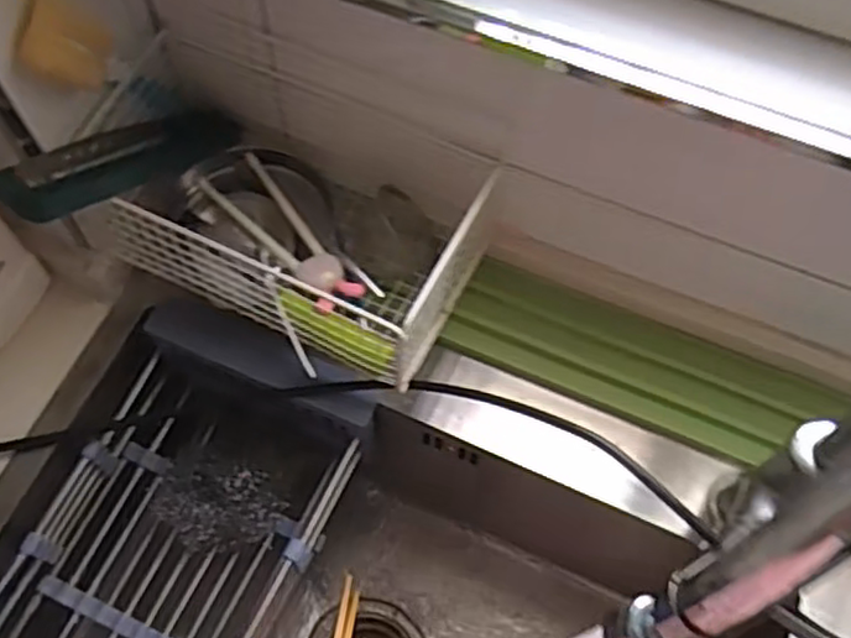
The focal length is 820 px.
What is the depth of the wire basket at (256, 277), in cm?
59.4
